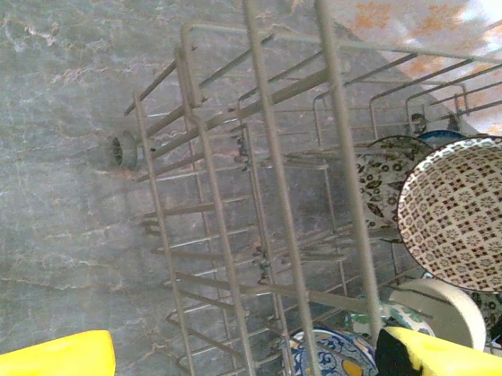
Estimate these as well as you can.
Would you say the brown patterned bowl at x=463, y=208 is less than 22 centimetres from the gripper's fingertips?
No.
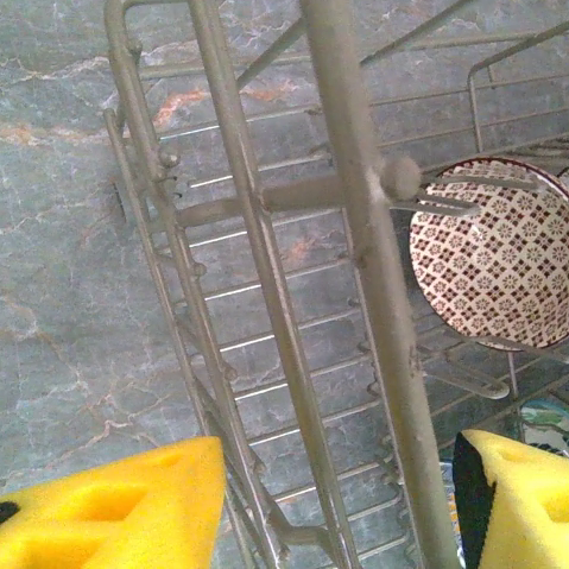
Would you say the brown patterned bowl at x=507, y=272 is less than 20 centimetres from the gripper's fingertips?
No.
